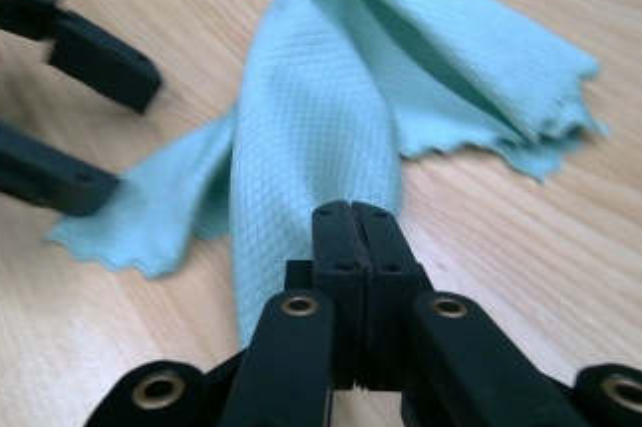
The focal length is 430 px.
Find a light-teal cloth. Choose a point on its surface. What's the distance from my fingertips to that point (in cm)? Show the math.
Where the fingertips would meet: at (347, 249), depth ~ 11.2 cm
Light-teal cloth: at (408, 70), depth ~ 17.7 cm
Ahead = object depth - fingertip depth = 17.7 - 11.2 = 6.5 cm
Right of the fingertips ~ 3.0 cm
Down from the fingertips ~ -7.0 cm
Distance = sqrt(ahead**2 + right**2 + down**2) = sqrt(6.5**2 + 3.0**2 + (-7.0)**2) = 10.0 cm
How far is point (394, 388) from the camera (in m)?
0.078
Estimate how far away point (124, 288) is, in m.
0.140
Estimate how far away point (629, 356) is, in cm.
12.2
